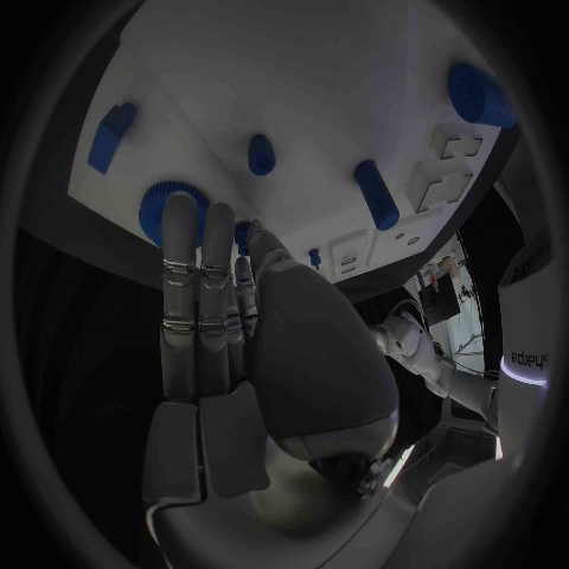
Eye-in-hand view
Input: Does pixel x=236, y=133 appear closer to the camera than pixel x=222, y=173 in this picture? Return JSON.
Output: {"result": true}
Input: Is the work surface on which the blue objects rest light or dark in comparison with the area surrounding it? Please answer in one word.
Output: Light
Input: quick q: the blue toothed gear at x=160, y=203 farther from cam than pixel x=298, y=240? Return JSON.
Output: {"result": false}
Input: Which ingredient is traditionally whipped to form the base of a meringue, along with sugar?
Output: Egg whites
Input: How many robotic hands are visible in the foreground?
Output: One
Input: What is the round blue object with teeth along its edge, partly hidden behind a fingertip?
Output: A gear
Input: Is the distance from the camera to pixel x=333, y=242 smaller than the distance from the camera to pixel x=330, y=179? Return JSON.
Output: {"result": false}
